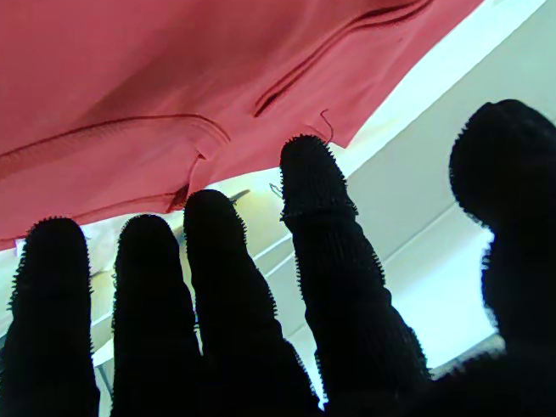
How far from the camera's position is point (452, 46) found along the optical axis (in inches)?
12.58

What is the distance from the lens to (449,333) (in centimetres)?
32.9

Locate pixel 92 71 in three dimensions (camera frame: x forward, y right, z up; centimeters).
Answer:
(13.1, -5.5, 4.0)

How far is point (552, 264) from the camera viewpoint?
0.212 ft

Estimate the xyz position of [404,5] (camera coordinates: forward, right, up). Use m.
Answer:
(0.199, 0.055, 0.089)

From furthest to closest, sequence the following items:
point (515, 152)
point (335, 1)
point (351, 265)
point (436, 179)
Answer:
point (436, 179), point (335, 1), point (351, 265), point (515, 152)

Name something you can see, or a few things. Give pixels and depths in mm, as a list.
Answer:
- shirt (3, 35): 101 mm

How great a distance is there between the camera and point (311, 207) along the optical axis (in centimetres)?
11.7

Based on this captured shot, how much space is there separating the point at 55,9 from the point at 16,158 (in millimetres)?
68

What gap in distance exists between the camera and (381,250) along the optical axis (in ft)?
1.064

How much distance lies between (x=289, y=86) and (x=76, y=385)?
167mm

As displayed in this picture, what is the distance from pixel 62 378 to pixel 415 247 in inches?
10.36

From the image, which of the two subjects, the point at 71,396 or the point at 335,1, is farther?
the point at 335,1

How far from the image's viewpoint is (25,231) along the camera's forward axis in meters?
0.213

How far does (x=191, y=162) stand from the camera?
25.5 cm

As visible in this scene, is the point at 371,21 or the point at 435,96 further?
the point at 435,96

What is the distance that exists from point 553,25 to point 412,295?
206 millimetres

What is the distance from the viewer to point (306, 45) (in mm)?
197
